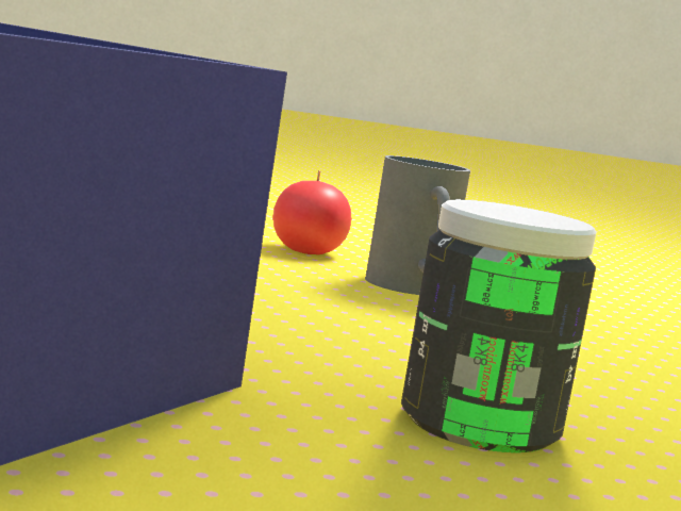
[request] does the mug at (410, 218) exceed 76 inches in distance from the camera
Return a boolean.
[reply] false
[request] Please determine how far apart the mug at (410, 218) and the jar at (499, 326) are. I need it in inches.
[reply] The Euclidean distance from the mug at (410, 218) to the jar at (499, 326) measures 14.7 inches.
[request] At what distance from the camera does the jar at (499, 326) appear? I need it in inches.
[reply] Relative to the camera, the jar at (499, 326) sits at a depth of 21.1 inches.
[request] What is the distance between the camera and the point at (216, 231)? I need it in inches.
[reply] The picture puts the point at (216, 231) at a depth of 21.3 inches.
